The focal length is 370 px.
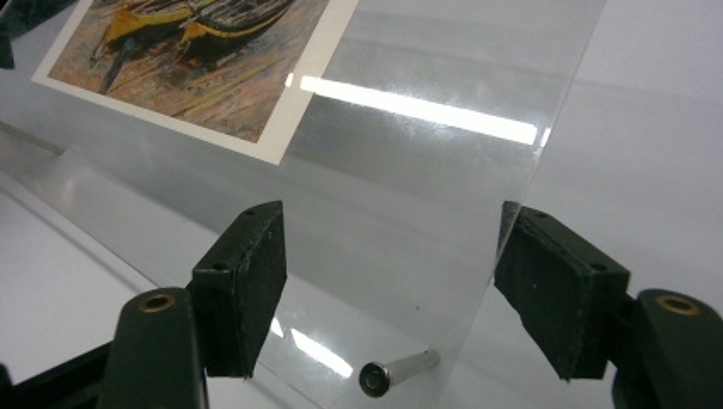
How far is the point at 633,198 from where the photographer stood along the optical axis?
0.17 metres

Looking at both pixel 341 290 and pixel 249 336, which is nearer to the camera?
pixel 249 336

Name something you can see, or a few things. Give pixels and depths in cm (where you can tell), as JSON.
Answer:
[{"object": "sheet", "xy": [444, 154], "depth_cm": 20.5}, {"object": "small metal pin", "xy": [401, 367]}]

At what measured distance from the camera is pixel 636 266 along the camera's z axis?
151 mm

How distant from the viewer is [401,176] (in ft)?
0.66

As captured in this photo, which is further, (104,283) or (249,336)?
(104,283)

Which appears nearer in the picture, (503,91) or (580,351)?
(580,351)

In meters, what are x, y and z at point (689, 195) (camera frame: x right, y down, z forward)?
(0.146, -0.004, 0.164)

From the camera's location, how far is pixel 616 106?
20.0cm

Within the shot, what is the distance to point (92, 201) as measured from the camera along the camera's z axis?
0.24 metres

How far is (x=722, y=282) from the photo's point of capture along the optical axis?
0.14 m

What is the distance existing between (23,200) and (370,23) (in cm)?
28.3

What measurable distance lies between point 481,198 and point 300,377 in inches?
4.60

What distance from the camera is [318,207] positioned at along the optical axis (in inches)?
7.89

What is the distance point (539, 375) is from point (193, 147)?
23.6cm

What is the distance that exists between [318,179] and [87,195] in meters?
0.16

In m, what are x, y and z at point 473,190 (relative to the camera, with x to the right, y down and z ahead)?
(0.057, -0.007, 0.188)

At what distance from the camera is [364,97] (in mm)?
245
